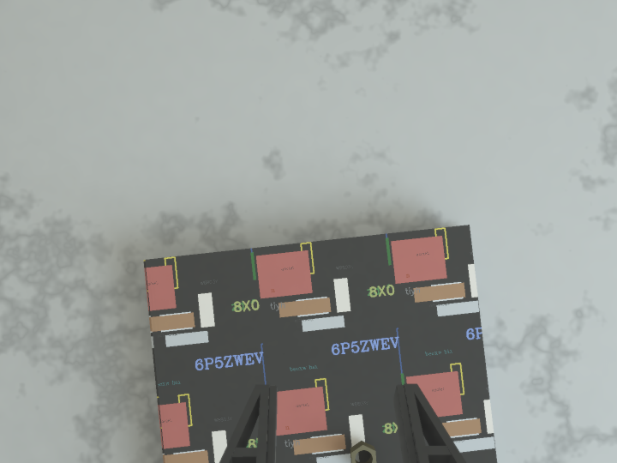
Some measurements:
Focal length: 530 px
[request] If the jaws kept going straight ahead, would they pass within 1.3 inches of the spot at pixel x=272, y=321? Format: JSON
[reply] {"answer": false}
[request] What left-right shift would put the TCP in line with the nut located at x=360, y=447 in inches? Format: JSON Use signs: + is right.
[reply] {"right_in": 0.6}
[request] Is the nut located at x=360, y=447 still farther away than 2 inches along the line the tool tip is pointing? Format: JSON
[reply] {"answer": false}
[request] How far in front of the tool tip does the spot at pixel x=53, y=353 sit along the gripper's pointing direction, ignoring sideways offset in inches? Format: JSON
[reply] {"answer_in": 2.9}
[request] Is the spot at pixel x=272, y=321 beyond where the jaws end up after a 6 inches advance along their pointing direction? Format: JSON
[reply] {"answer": false}
